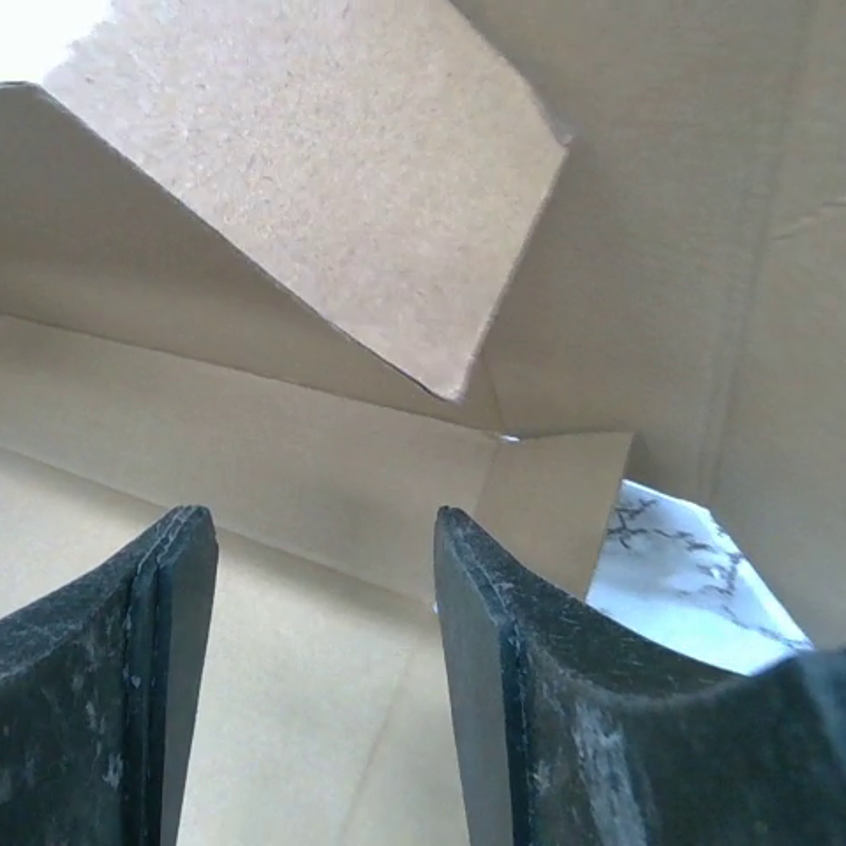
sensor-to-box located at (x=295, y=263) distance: 8.8 cm.
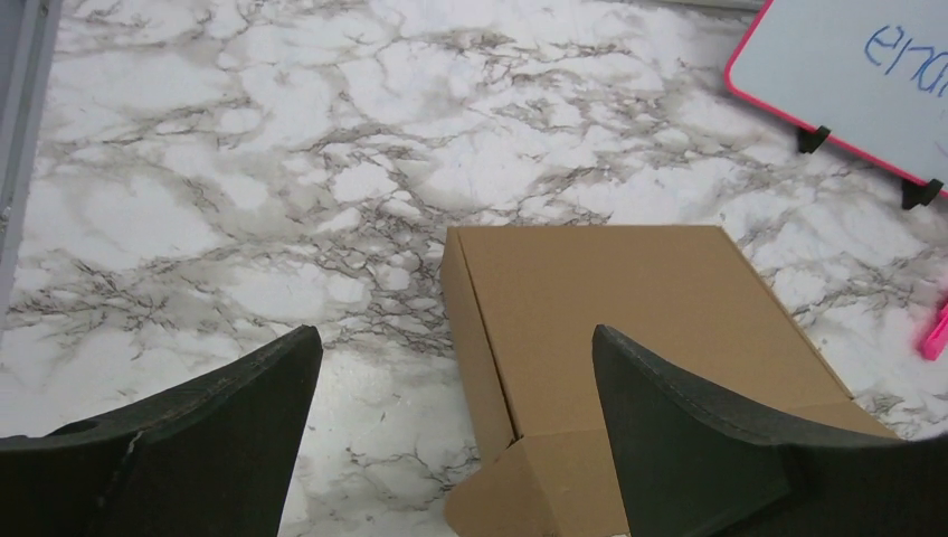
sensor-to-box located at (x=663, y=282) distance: 38.1 cm.
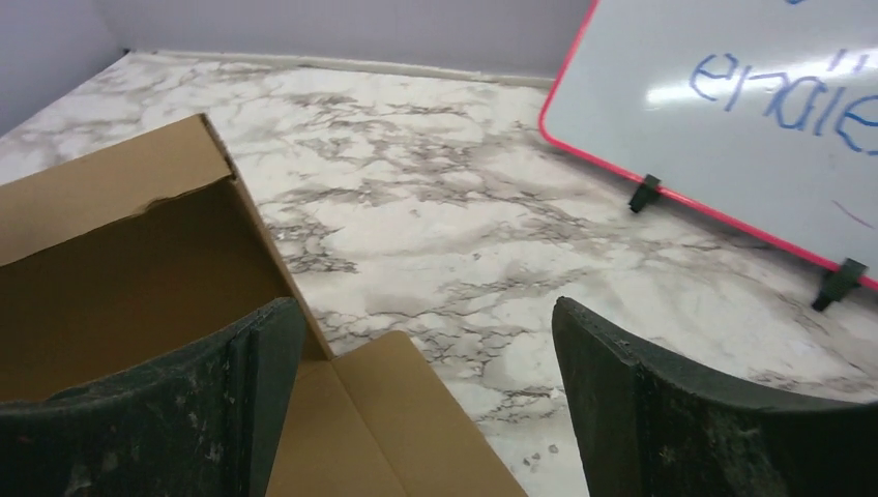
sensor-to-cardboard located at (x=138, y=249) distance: 20.4 cm.
